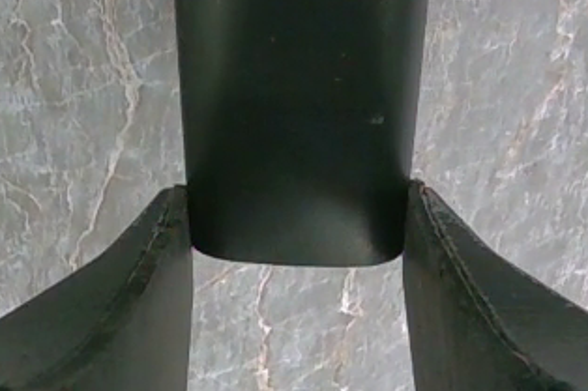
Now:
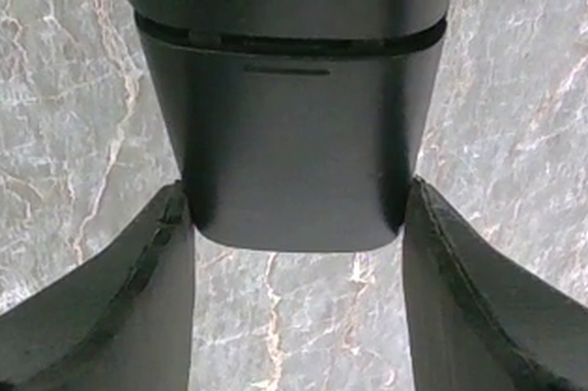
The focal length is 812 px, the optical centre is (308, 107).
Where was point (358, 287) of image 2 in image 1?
[347, 319]
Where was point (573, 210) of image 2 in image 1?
[553, 244]
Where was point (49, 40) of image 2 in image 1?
[55, 44]
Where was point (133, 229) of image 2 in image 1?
on the gripper
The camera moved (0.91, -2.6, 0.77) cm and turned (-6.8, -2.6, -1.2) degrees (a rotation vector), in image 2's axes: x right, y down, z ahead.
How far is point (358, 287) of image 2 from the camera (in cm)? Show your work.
Match in image 1: (347, 319)
Lens distortion: small
Corrected for the turn = (347, 319) rotated by (6.8, 2.6, 1.2) degrees = (379, 220)
Shift in y = 220 - 287 = -67 px
Pixels from centre = 220 - 107 = 113 px
Depth = (focal length * move down - pixels from centre * move ahead) / shift = (812 * (-2.6) - 113 * 0.77) / (-67) = (-2111.2 - 87.01) / (-67) = -2198.21 / (-67) = 32.8 cm
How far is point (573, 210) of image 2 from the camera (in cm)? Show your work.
Match in image 1: (553, 244)
Lens distortion: small
Corrected for the turn = (553, 244) rotated by (6.8, 2.6, 1.2) degrees = (588, 153)
Shift in y = 153 - 210 = -57 px
Pixels from centre = 153 - 107 = 46 px
Depth = (focal length * move down - pixels from centre * move ahead) / shift = (812 * (-2.6) - 46 * 0.77) / (-57) = (-2111.2 - 35.42) / (-57) = -2146.62 / (-57) = 37.7 cm
